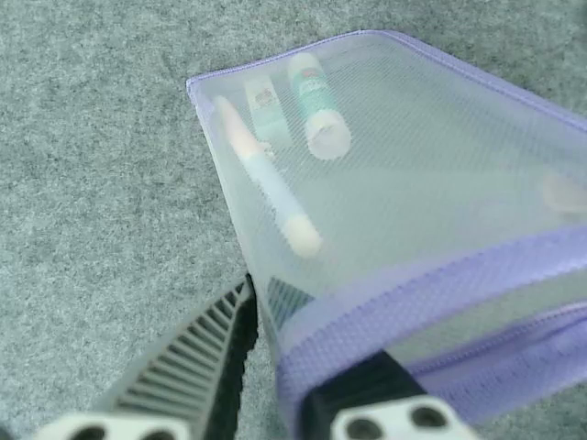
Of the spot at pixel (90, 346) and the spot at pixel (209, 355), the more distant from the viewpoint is the spot at pixel (90, 346).
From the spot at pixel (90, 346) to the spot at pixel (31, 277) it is 55 mm.
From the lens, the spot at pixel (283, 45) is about 253 mm away.
